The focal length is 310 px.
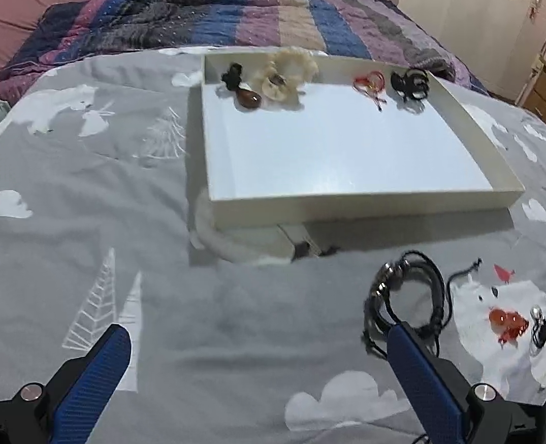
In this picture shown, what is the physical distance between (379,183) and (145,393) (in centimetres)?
25.2

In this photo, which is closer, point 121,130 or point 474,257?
point 474,257

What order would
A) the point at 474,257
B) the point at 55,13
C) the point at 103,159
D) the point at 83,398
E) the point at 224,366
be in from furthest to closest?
the point at 55,13 → the point at 103,159 → the point at 474,257 → the point at 224,366 → the point at 83,398

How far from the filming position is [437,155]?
0.320 metres

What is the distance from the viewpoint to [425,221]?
0.843ft

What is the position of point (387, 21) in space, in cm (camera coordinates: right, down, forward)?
(61.4, -106.0, 133.1)

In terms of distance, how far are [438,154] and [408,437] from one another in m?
0.291

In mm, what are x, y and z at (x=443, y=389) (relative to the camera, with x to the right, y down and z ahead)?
(48, 45, 68)

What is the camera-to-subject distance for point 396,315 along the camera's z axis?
20.2 centimetres

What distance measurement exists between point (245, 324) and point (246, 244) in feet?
0.194

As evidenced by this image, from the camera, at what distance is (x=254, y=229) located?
9.09 inches

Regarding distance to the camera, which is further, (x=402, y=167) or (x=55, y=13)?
(x=55, y=13)

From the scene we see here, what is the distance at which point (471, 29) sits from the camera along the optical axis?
182.5 cm

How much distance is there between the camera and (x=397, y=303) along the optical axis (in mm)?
208

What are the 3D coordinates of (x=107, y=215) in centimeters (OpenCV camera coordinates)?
(-13.0, -0.7, 22.4)

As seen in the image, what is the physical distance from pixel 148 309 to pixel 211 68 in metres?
0.291

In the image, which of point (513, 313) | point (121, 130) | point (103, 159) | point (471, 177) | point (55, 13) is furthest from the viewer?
point (55, 13)

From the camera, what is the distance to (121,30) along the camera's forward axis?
103.5 centimetres

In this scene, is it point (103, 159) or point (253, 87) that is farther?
point (253, 87)

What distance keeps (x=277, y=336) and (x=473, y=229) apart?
8.48 inches

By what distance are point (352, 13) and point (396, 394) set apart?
170.5cm

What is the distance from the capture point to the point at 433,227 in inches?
10.01

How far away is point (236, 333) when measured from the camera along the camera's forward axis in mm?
184
